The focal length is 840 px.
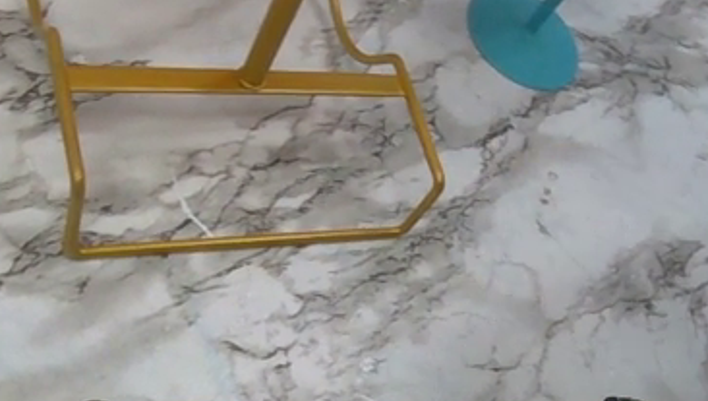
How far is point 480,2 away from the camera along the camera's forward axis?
504 millimetres

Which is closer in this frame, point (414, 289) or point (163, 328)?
point (163, 328)

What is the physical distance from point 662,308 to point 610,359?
5.2cm

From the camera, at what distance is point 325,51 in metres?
0.443

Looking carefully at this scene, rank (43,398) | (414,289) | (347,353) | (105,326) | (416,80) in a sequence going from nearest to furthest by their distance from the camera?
(43,398), (105,326), (347,353), (414,289), (416,80)

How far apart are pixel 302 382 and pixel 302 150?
0.116m

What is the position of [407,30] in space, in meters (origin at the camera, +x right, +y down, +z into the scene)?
(0.030, -0.091, 0.473)

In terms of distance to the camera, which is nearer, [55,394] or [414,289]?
[55,394]

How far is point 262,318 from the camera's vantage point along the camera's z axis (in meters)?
0.352

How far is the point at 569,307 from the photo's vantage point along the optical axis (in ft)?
1.360

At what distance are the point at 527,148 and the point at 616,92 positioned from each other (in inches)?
3.59

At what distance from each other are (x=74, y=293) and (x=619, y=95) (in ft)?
1.119

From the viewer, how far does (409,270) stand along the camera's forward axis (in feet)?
1.284

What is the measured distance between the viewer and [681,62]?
0.553m

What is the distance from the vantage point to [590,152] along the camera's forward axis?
0.478 m

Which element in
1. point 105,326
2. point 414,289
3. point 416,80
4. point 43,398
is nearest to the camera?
point 43,398

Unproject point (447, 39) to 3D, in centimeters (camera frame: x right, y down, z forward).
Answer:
(5.3, -8.8, 48.0)

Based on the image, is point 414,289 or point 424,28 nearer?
point 414,289

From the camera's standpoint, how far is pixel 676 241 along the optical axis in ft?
1.533

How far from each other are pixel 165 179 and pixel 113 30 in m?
0.080

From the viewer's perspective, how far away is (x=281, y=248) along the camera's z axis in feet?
1.224

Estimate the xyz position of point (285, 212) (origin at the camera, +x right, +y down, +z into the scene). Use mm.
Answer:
(-31, 6, 383)

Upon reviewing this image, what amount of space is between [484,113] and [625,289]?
0.121m
